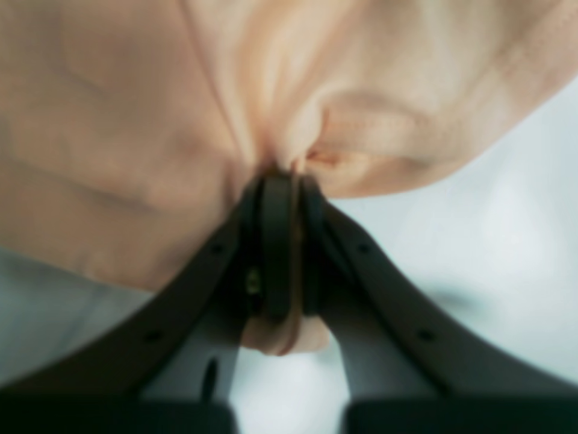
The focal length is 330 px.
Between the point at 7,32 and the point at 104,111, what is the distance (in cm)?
4.5

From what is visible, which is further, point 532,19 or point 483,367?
point 532,19

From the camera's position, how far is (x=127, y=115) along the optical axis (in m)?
0.125

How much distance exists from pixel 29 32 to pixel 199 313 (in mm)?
130

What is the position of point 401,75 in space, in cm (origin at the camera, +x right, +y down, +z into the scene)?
(3.9, -4.9, 11.3)

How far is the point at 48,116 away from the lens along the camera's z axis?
125 millimetres

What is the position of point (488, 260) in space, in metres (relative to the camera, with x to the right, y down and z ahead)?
(0.088, 0.019, 0.145)

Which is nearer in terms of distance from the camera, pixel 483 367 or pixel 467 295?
pixel 483 367

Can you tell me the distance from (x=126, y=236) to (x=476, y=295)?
154mm

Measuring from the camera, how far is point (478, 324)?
150 millimetres

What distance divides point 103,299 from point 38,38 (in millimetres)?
105

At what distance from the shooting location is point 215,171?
0.127m

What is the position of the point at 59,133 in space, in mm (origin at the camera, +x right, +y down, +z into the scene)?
(-87, -32, 125)

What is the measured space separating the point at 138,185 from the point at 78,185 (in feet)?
0.083

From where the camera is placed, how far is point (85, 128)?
12.5 cm

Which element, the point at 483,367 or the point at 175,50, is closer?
the point at 483,367

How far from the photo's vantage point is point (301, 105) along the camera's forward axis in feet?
0.372

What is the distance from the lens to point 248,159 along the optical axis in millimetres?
120

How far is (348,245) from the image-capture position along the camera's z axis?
8.4 cm

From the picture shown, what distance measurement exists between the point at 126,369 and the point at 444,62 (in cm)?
12.6

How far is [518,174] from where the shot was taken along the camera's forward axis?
5.42 inches
